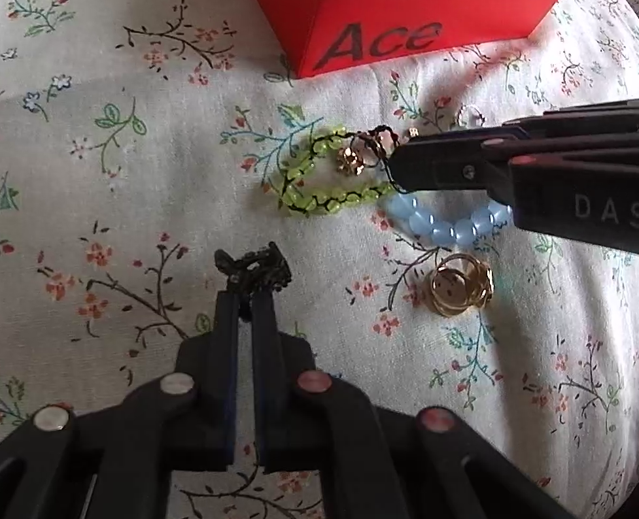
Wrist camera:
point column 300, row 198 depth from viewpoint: 160 millimeters
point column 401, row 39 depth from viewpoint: 171 millimeters
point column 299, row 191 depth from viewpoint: 161 millimeters
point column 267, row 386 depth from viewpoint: 79 millimeters
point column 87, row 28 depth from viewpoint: 143 millimeters
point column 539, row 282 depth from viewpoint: 175 millimeters
